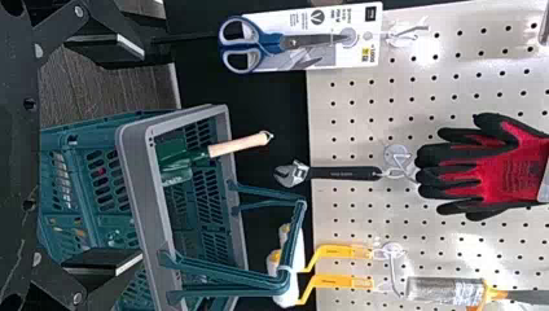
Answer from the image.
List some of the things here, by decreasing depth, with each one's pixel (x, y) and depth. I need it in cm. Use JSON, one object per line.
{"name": "yellow paint roller", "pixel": [337, 252], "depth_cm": 49.9}
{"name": "metal pegboard hook", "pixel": [391, 252], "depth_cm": 47.9}
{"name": "metal pegboard hook", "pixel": [398, 157], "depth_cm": 44.2}
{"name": "metal pegboard hook", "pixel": [399, 35], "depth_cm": 39.7}
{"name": "white pegboard", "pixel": [474, 57], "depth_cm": 38.9}
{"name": "green garden trowel", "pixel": [176, 163], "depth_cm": 38.8}
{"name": "blue-handled scissors", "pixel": [258, 44], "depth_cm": 36.1}
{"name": "red and black glove", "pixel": [497, 166], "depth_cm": 32.7}

